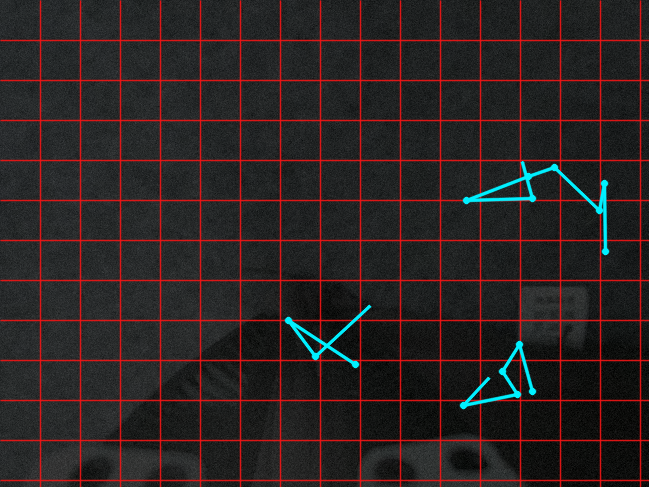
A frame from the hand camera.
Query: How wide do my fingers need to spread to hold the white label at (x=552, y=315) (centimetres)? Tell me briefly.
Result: Looks like 1.7cm.
